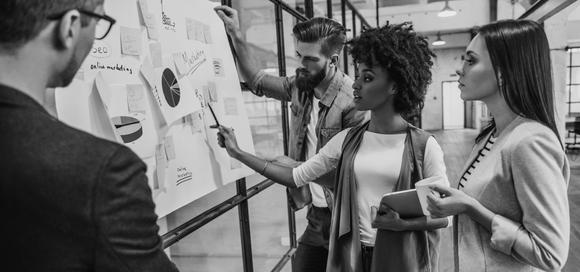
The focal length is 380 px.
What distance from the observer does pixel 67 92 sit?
0.98 meters

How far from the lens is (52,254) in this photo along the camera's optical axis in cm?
48

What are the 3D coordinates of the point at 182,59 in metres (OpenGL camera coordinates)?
(-0.41, 0.29, -1.46)

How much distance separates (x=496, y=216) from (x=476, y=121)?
51.0 ft

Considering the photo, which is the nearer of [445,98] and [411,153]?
[411,153]

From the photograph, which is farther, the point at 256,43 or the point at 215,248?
the point at 256,43

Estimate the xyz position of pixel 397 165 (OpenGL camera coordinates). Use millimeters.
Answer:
(398, -110, -1412)

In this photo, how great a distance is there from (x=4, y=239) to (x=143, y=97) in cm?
82

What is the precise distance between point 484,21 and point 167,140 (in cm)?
1047

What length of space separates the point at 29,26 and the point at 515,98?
1.10 meters

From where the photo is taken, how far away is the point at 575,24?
10.5 m

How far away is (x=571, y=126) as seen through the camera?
8297 mm

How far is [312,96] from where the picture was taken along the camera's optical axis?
80.1 inches

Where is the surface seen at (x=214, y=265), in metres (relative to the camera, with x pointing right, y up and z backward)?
(-0.49, -0.85, -2.49)

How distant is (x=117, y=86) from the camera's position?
1.15 meters

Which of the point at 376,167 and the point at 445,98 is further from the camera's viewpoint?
the point at 445,98

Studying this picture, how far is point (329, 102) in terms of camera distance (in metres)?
1.87

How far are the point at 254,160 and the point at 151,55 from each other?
1.87 feet

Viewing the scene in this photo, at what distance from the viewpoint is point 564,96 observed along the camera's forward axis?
7.02 metres

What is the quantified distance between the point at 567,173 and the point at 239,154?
1083mm

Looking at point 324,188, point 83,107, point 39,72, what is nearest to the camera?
point 39,72

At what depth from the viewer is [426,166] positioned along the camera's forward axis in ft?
4.62

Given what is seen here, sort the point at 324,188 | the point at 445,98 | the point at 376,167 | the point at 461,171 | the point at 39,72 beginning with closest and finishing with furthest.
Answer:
the point at 39,72 < the point at 461,171 < the point at 376,167 < the point at 324,188 < the point at 445,98
